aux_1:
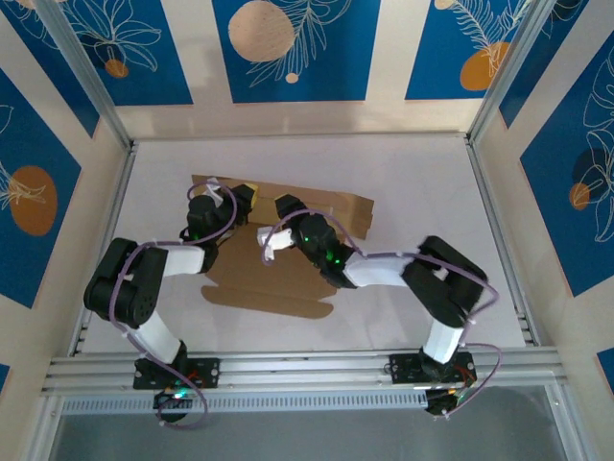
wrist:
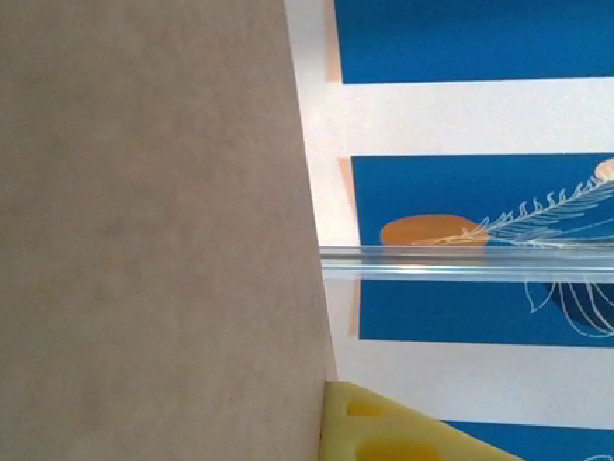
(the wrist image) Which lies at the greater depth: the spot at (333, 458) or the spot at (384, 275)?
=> The spot at (384, 275).
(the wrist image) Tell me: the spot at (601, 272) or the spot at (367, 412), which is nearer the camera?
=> The spot at (367, 412).
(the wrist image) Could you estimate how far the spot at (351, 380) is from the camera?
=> Approximately 0.82 m.
